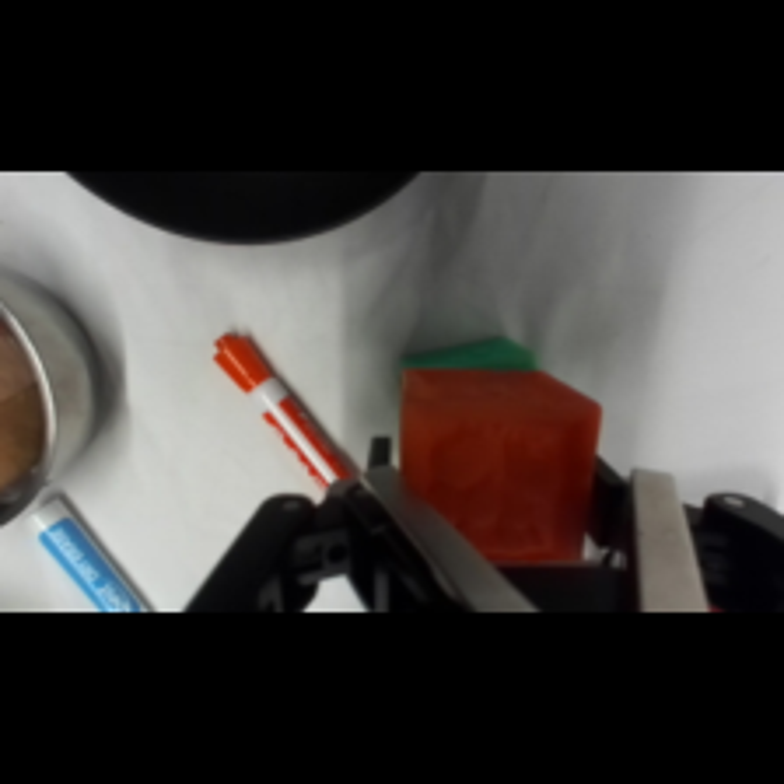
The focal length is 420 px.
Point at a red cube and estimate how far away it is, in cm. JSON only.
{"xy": [498, 463], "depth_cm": 11.2}
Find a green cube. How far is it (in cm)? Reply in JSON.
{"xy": [470, 355], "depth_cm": 19.0}
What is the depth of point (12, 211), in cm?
20.0
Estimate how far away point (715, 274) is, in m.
0.200
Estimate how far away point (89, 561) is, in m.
0.229
